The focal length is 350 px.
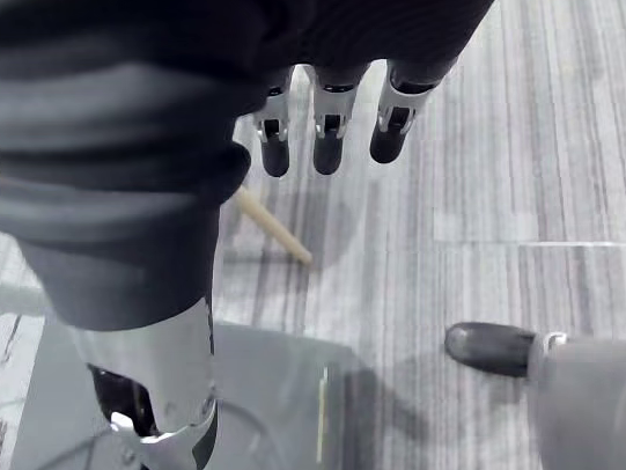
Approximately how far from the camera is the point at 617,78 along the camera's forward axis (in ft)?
1.908

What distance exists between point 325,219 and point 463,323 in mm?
282

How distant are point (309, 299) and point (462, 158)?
35.4 centimetres

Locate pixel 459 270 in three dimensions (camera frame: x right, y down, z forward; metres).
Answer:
(0.228, 0.055, 0.558)

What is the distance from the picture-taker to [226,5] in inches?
1.61

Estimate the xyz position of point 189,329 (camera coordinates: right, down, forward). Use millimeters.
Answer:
(-20, 15, 55)

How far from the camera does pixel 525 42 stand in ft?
2.118

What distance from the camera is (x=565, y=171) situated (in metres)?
0.562

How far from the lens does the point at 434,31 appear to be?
0.072 metres

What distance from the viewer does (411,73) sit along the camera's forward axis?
9.7 cm

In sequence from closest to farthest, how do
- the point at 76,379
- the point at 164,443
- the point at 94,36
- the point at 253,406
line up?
the point at 94,36
the point at 164,443
the point at 76,379
the point at 253,406

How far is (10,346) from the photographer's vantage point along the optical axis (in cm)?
12.5

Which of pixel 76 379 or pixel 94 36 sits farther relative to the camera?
pixel 76 379

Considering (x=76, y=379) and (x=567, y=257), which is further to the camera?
(x=567, y=257)

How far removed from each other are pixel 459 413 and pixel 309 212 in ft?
1.311

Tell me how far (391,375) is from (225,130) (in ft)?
1.821

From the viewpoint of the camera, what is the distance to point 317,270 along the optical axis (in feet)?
2.042

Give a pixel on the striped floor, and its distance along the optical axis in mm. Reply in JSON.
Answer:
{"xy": [528, 94], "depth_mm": 616}
